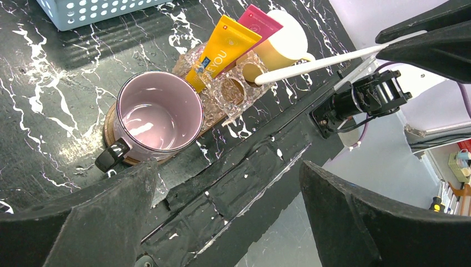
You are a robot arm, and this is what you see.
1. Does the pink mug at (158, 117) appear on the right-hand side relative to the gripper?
no
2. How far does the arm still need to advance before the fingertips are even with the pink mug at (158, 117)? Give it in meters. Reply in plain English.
Measured along the approach axis, the fingertips are short of the pink mug at (158, 117) by 0.14 m.
